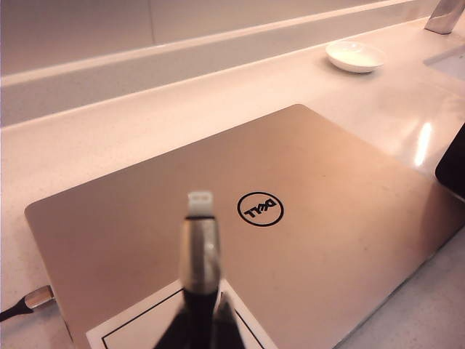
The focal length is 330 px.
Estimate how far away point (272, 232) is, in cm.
26.5
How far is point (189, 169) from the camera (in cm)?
31.6
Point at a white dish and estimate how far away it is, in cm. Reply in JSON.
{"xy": [355, 55], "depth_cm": 58.7}
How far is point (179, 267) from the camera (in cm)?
23.7
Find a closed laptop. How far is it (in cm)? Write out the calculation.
Position in the image: (290, 248)
Opposite edges: (66, 319), (433, 181)
Size in the image = sqrt((433 - 66)**2 + (319 - 181)**2) = 392 px
Real size ~ 32.8 cm
Distance from the camera = focal length * real size / size in the image = 330 * 32.8 / 392 = 27.6 cm
